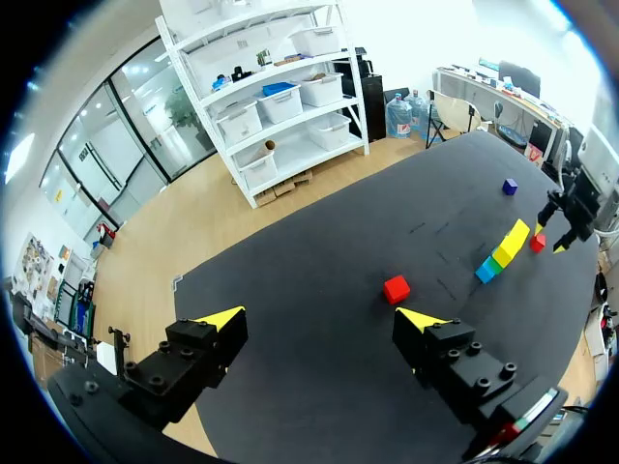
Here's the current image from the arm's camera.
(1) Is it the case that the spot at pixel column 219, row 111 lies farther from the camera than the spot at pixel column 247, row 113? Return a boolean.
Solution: true
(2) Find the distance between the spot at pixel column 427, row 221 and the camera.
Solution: 36.0 centimeters
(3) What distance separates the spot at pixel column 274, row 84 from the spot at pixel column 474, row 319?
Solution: 167.4 centimeters
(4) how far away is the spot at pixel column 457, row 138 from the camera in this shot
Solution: 51.2 centimeters
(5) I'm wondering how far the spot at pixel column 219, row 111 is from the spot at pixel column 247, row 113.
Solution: 44.2 centimeters
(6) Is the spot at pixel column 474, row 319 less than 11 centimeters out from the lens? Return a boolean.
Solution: false
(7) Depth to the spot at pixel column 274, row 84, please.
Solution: 117.7 centimeters
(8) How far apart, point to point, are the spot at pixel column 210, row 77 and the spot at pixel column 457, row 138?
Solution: 165.2 centimeters
